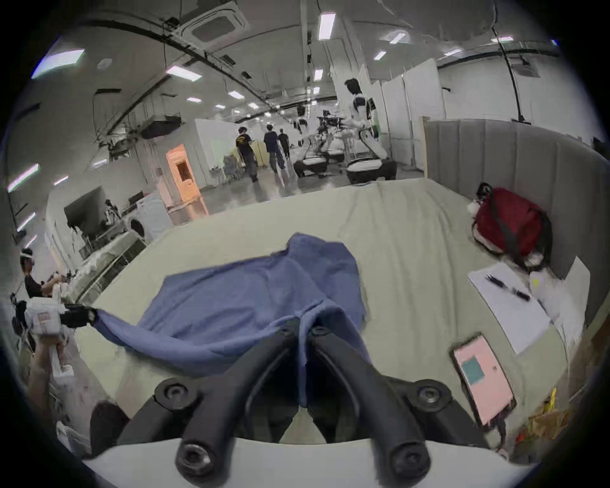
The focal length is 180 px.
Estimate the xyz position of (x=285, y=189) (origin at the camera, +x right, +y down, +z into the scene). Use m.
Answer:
(-0.379, -1.038, 3.301)

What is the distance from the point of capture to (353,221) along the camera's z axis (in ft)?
2.014

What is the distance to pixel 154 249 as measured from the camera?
91.6 centimetres

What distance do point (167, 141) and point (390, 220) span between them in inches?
342.17

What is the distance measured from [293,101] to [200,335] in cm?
857.2

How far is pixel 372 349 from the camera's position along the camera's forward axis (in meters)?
0.245

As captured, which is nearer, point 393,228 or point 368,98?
point 393,228

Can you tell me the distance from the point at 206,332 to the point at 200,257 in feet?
1.336

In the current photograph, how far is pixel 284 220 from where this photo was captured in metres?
0.759

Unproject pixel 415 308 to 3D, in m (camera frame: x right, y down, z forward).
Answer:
(0.205, 0.119, 0.282)

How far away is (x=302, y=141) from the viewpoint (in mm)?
3403

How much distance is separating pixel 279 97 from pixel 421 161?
6828 millimetres

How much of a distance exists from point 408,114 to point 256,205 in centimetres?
311.2

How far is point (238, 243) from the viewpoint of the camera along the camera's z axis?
669 mm

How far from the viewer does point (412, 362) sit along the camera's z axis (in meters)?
0.203

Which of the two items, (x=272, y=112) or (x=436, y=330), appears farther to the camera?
(x=272, y=112)

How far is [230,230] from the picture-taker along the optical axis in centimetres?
81.2

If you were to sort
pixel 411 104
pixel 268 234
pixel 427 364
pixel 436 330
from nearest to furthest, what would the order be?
1. pixel 427 364
2. pixel 436 330
3. pixel 268 234
4. pixel 411 104

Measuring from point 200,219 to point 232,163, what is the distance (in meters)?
6.066

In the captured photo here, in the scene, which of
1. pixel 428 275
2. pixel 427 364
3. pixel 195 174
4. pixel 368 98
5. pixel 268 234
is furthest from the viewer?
pixel 195 174

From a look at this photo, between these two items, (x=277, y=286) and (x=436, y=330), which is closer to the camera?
(x=436, y=330)

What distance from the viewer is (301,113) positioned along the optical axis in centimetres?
311.7

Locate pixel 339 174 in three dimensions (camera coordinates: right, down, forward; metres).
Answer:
(0.687, -1.388, 3.359)
